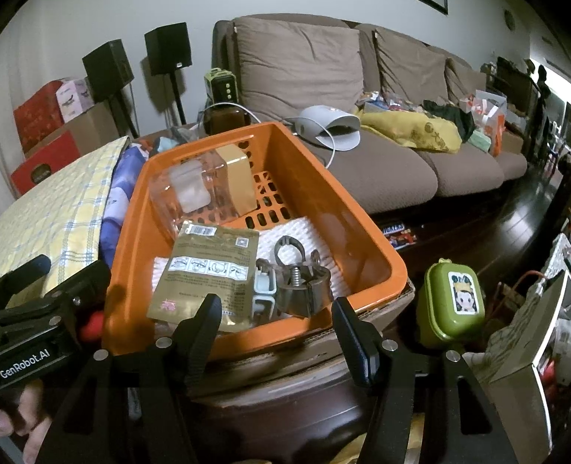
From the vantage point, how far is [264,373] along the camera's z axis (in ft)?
0.561

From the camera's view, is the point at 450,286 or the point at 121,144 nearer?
the point at 121,144

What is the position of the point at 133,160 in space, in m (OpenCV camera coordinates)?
(-0.254, -0.122, 0.310)

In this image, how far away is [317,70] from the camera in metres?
0.726

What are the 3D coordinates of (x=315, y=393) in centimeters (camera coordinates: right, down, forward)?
(8.9, 45.1, 52.1)

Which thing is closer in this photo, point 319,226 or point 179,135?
point 319,226

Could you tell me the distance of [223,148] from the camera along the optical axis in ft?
0.915

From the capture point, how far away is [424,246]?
86.5 cm

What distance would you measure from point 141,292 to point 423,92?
134.4 centimetres

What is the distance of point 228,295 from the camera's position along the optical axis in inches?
7.24

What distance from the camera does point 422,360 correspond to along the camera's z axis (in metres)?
0.063

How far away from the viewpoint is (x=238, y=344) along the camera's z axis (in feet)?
0.403

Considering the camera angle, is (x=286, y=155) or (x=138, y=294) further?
(x=286, y=155)

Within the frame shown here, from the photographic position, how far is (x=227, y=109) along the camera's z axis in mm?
419

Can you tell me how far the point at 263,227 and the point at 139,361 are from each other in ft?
0.804

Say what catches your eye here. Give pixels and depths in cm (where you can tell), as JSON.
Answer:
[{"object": "gold foil packet", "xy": [203, 274], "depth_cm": 19.3}, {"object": "gold lid", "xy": [239, 180], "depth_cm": 27.1}, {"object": "metal clamp", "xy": [300, 277]}, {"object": "orange basket", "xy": [342, 205], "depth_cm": 20.4}, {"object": "green lunch box", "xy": [454, 301], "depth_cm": 47.9}, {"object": "white ribbed mat", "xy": [311, 234], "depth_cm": 25.5}]

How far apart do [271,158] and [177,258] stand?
9.86 inches

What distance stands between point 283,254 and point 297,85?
74.4 centimetres
